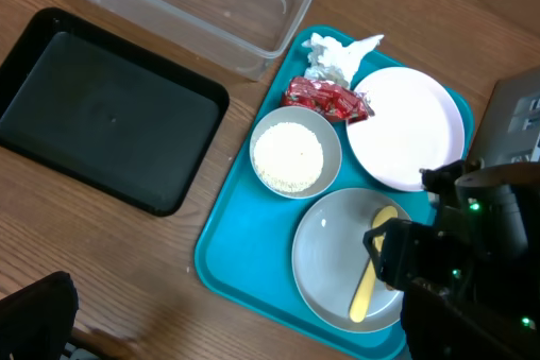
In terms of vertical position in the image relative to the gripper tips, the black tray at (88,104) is further up.
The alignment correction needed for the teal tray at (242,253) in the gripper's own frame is 0.4 centimetres to the right and 22.4 centimetres down.
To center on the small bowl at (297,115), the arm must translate right.
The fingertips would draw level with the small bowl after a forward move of 37.4 centimetres.
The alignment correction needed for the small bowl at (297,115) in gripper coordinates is 7.5 centimetres to the right and 6.5 centimetres down.
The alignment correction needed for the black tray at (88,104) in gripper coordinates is 20.1 centimetres to the left and 5.1 centimetres down.
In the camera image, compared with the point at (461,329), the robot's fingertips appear higher.
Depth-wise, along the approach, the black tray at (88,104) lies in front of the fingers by 37.8 centimetres.
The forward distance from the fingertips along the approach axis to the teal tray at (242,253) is 28.6 centimetres.
